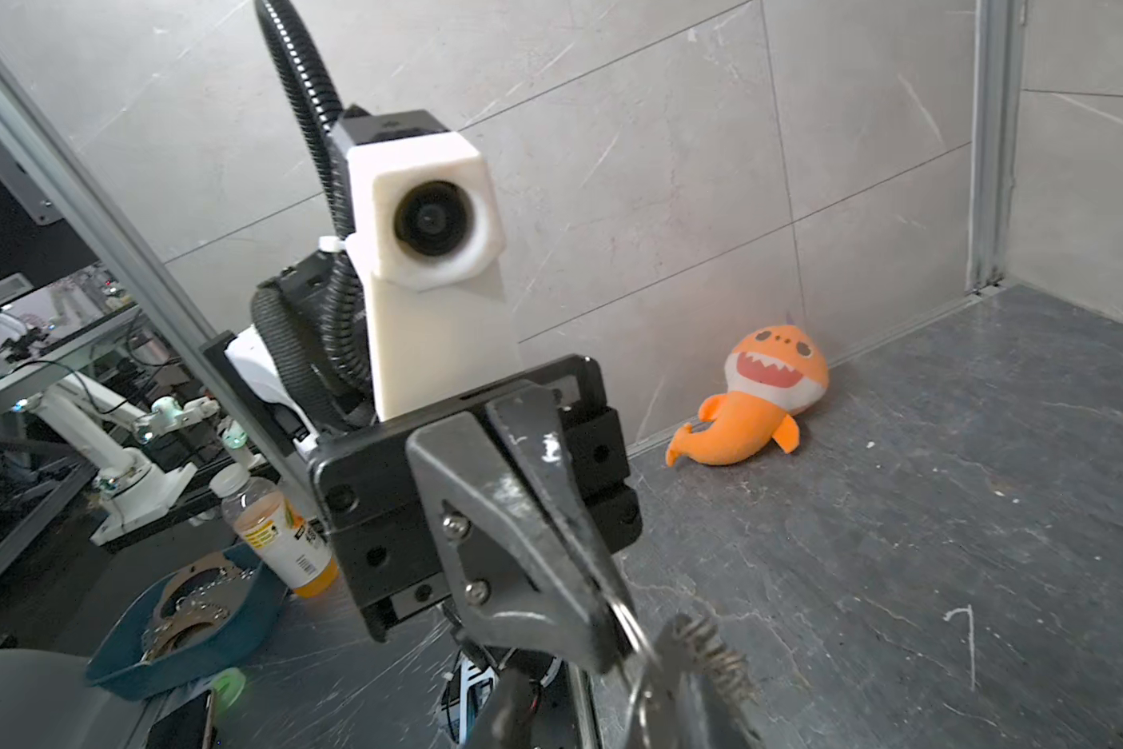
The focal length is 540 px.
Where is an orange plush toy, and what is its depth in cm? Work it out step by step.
Position in the image: (774, 372)
Endpoints: (719, 464), (807, 336)
Span in the image = sqrt((807 - 719)^2 + (464 - 336)^2) = 155 px
Actual span ≈ 18.5 cm
Depth = focal length * actual span / span in the image = 540 * 18.5 / 155 = 64.5 cm
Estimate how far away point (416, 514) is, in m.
0.168
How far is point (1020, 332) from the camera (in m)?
0.679
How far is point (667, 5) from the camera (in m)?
0.594
